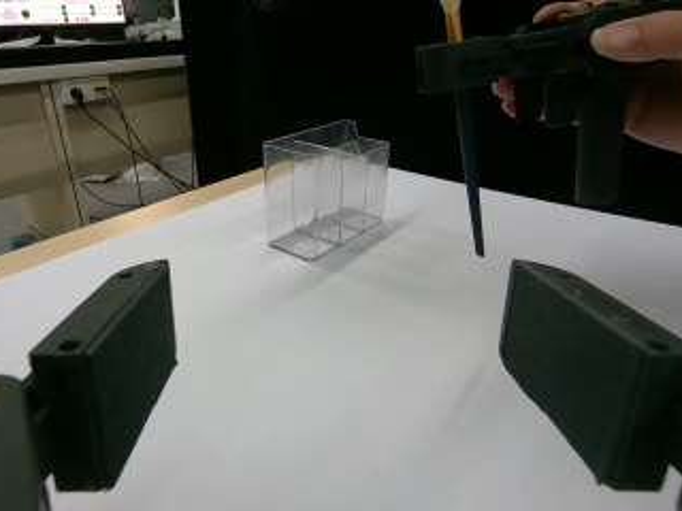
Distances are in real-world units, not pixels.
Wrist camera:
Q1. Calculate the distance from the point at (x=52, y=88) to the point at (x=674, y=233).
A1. That's roughly 160.5 centimeters.

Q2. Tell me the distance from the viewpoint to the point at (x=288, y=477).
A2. Close to 22.7 centimeters.

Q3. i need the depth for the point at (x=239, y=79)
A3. Approximately 139.9 centimeters.

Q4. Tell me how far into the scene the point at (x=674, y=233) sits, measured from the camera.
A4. About 50.6 centimeters from the camera.

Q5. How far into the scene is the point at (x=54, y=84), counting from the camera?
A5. About 137.5 centimeters from the camera.

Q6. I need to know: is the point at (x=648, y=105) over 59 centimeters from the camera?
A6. nope

